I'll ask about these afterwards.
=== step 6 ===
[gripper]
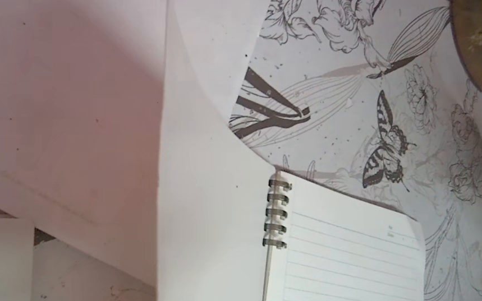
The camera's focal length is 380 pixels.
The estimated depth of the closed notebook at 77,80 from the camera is 7 inches.
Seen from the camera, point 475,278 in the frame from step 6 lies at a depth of 17 inches.
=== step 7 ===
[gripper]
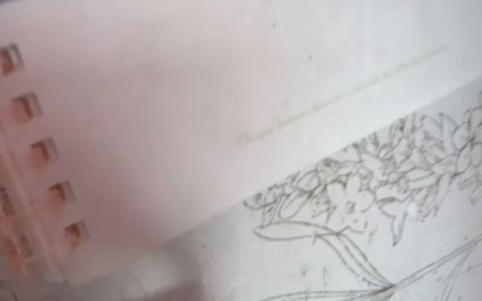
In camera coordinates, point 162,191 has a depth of 4 inches.
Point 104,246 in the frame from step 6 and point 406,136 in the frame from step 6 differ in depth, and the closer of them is point 104,246 in the frame from step 6.
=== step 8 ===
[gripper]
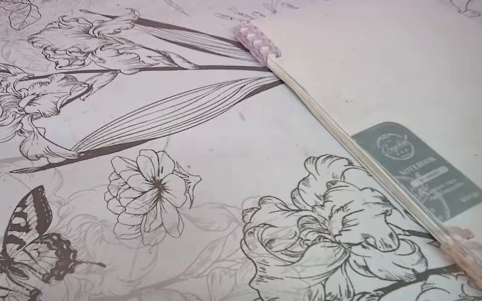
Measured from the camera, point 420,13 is 15 inches away.
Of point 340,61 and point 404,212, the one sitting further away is point 340,61.
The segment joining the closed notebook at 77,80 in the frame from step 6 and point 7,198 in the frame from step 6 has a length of 3 inches.
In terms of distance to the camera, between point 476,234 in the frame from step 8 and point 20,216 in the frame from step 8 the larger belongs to point 476,234 in the frame from step 8.
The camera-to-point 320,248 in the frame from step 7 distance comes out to 5 inches.
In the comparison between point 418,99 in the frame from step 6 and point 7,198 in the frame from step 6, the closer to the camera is point 7,198 in the frame from step 6.
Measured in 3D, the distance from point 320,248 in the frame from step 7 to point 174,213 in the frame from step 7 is 2 inches.
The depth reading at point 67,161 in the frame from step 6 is 7 inches.
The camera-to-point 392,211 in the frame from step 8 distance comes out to 9 inches.
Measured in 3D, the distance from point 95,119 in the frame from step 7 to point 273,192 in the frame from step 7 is 2 inches.
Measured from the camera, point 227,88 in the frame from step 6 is 10 inches away.
